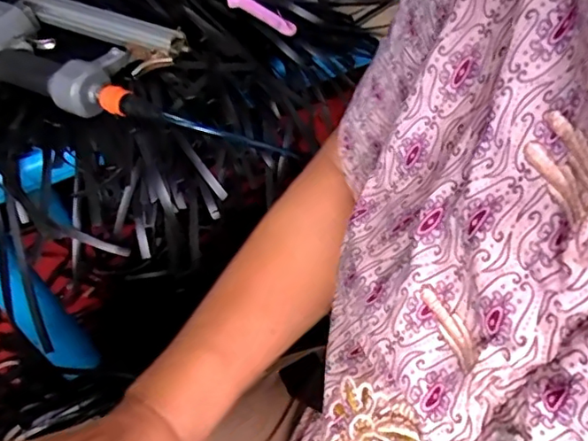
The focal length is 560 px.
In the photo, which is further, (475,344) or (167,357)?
(167,357)

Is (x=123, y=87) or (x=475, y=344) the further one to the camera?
(x=123, y=87)

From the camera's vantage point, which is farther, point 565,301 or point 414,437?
point 414,437

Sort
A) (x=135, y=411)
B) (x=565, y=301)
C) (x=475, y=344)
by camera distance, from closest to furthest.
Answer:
1. (x=565, y=301)
2. (x=475, y=344)
3. (x=135, y=411)

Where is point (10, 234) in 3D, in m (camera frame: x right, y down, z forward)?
(-0.302, 0.014, 0.625)

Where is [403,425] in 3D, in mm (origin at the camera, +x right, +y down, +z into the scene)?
(45, 84, 230)

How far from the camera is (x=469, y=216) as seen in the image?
0.627ft

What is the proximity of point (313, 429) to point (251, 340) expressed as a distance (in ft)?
0.208

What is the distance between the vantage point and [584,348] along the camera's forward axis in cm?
15.0

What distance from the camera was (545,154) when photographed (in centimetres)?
17.1

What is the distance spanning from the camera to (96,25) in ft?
2.139

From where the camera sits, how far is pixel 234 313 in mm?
341

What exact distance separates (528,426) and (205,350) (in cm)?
20.1

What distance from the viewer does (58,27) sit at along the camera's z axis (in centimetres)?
66.8

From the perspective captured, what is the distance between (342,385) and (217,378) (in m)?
0.092

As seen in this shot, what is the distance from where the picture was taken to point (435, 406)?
8.08 inches

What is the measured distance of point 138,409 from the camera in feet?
1.006

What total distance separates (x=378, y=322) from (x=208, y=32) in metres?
0.511

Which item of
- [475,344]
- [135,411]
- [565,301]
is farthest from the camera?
[135,411]

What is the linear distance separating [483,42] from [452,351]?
121 millimetres

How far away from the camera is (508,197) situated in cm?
18.2

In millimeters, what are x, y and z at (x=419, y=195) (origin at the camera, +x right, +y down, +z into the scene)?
(57, -11, 249)

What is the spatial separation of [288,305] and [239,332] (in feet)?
0.112
